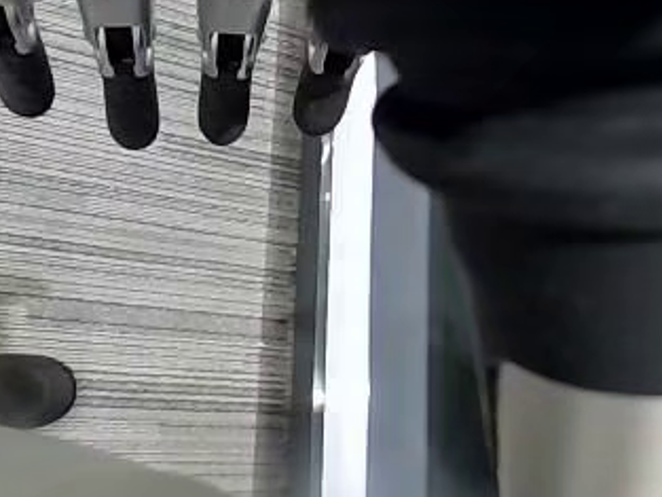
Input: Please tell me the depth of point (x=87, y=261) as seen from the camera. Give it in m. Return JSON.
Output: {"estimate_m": 0.576}
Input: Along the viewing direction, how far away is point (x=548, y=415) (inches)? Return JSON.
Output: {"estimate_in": 2.9}
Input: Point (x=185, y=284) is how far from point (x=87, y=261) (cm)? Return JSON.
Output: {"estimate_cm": 9.4}
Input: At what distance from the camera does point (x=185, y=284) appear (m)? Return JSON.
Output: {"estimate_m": 0.617}
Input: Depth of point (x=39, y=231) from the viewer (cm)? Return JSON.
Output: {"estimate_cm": 55.8}
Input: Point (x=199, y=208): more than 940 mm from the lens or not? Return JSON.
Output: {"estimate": false}
